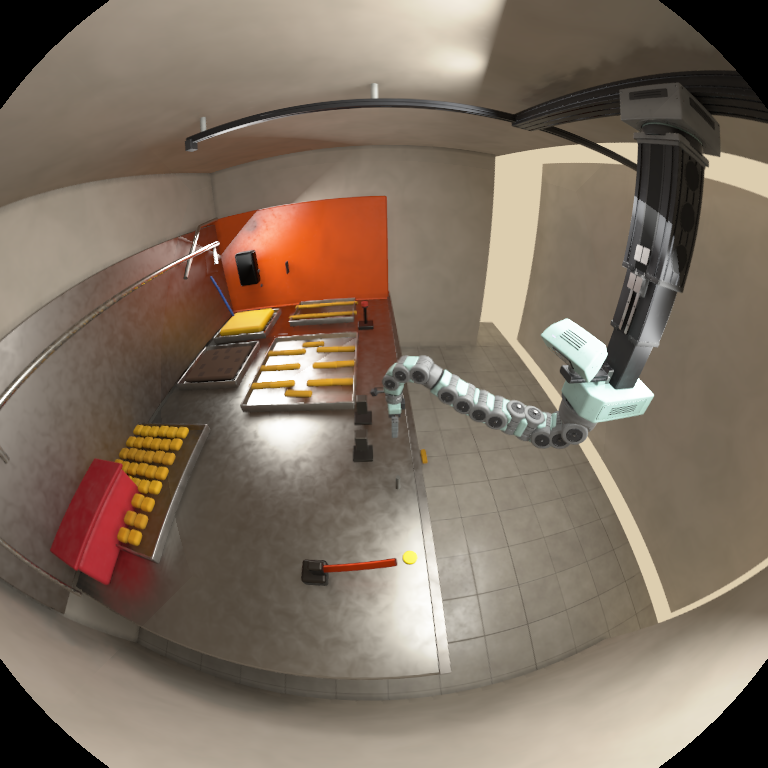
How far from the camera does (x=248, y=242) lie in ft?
8.173

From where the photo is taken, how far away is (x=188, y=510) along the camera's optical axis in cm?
103.4

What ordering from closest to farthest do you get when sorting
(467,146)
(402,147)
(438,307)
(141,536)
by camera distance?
(141,536) → (467,146) → (402,147) → (438,307)

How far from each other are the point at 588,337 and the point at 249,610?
4.583 feet

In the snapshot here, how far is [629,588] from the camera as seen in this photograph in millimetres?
1141

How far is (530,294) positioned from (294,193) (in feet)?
10.615

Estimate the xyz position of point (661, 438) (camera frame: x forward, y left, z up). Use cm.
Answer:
(141.6, -213.6, -41.9)

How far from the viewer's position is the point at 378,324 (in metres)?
2.456

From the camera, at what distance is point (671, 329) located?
1289 mm

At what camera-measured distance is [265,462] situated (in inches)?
50.97

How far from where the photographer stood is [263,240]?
2501 millimetres

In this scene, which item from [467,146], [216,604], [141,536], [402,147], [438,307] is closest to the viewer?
[216,604]

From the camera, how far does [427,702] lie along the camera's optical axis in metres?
0.771

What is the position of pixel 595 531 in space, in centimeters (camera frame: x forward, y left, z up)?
(160.1, -167.7, -117.0)

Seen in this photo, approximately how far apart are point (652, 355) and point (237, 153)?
3.882m

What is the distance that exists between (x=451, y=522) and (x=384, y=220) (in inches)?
107.36

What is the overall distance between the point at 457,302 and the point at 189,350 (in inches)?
120.78

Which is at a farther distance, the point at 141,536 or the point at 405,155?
the point at 405,155

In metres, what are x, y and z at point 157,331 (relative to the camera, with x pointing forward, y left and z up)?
(1.649, 1.712, 0.397)

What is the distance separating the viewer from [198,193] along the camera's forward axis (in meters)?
2.094

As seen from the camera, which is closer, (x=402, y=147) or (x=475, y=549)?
(x=475, y=549)

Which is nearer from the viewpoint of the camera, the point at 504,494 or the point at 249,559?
the point at 249,559

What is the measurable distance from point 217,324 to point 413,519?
2.682m
